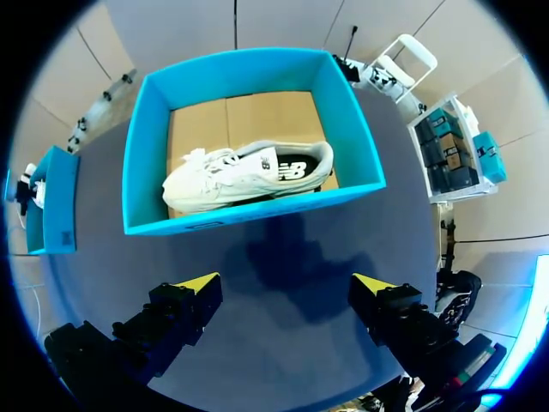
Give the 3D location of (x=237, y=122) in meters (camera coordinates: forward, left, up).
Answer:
(0.347, 0.107, 0.191)

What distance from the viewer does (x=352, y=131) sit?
0.273 m

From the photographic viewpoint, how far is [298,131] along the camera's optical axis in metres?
0.367

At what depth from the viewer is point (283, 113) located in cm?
36.7

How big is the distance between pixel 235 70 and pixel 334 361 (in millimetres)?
695

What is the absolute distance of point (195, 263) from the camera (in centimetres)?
30.7

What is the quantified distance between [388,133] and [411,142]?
0.331 feet

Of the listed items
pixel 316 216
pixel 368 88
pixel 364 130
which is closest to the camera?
pixel 364 130

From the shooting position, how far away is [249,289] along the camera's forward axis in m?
0.318

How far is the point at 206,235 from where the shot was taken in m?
0.318

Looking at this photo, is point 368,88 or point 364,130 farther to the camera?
point 368,88

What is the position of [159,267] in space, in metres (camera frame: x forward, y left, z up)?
(0.292, 0.263, -0.116)

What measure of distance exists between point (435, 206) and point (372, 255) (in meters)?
1.676

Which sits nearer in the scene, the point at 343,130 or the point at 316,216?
the point at 343,130

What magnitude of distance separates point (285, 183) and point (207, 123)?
0.809 feet

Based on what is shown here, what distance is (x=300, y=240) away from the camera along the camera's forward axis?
0.345 m

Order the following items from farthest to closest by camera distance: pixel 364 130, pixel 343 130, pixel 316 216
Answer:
pixel 316 216
pixel 343 130
pixel 364 130

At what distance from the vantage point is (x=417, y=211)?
0.404m

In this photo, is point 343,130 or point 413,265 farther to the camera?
point 413,265

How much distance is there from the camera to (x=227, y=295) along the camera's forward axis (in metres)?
0.310

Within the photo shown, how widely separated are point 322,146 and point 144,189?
0.958 ft

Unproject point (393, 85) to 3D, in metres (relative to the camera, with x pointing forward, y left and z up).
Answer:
(1.531, -1.314, 1.547)

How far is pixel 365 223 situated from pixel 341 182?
0.354 feet
